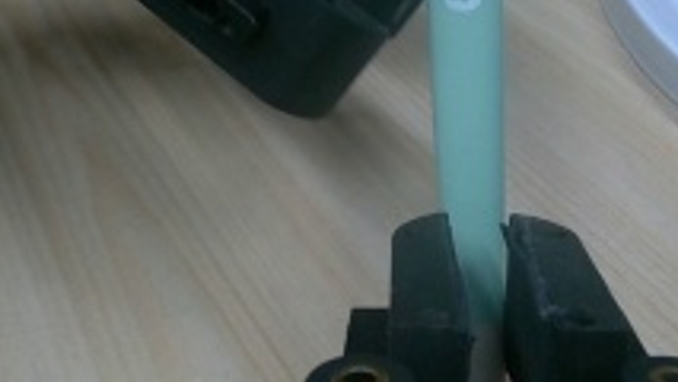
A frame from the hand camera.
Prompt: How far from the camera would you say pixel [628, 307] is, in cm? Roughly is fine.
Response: 14 cm.

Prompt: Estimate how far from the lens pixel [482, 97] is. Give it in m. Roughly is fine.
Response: 0.11 m.

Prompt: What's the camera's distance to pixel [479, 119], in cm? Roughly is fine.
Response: 10 cm.

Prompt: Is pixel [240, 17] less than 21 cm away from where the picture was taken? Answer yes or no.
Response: Yes.

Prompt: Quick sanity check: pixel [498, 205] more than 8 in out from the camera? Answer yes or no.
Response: No.

